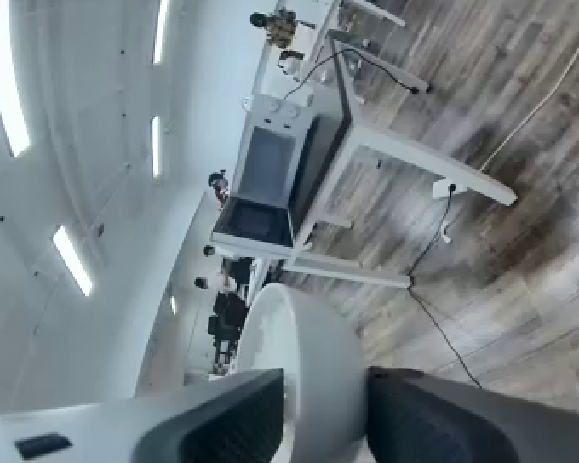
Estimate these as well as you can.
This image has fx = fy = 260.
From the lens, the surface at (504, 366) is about 25.7 inches away.
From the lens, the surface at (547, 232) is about 23.9 inches away.
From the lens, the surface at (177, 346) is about 166.7 inches away.
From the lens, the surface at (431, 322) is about 42.2 inches away.
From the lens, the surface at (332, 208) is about 111.6 inches away.
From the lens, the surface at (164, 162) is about 215.2 inches away.
